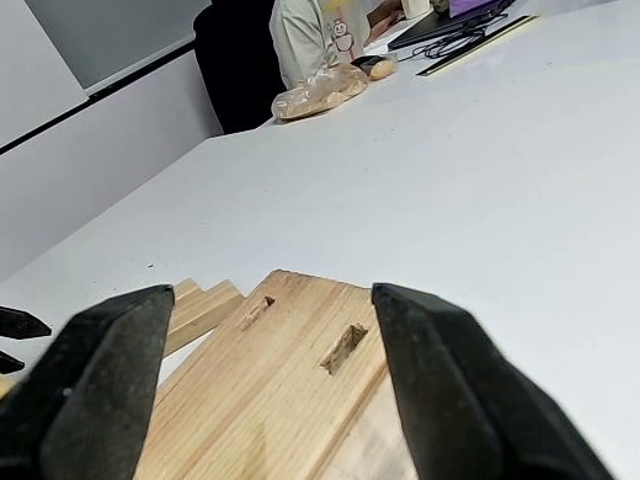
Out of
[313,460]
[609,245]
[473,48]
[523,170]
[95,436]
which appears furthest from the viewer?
[473,48]

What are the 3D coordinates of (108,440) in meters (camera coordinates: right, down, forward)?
(-0.037, 0.035, 0.061)

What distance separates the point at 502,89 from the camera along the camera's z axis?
1.485 feet

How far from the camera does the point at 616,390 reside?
6.30 inches

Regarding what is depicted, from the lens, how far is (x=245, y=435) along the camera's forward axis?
18.0 cm

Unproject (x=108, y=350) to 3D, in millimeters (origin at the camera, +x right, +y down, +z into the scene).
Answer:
(-38, 20, 63)

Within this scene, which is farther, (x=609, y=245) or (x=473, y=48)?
(x=473, y=48)

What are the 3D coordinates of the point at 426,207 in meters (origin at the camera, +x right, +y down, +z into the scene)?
(0.088, -0.027, 0.325)

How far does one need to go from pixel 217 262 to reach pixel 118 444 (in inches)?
13.39

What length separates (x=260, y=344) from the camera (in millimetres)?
235

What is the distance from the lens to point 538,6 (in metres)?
0.659

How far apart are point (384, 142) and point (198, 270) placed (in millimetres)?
267

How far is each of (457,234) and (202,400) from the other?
20.8cm

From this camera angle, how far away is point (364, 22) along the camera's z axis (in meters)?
0.864

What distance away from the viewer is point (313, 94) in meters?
0.717

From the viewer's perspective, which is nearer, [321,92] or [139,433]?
[139,433]

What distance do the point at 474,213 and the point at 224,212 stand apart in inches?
12.66

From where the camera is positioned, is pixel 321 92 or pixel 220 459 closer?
pixel 220 459

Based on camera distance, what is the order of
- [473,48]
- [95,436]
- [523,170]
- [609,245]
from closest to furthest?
[95,436] < [609,245] < [523,170] < [473,48]

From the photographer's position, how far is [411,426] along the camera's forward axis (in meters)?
0.077

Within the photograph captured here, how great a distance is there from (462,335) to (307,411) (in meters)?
0.136

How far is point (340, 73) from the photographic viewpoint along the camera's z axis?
722 millimetres

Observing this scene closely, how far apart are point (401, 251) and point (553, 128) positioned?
0.180 meters
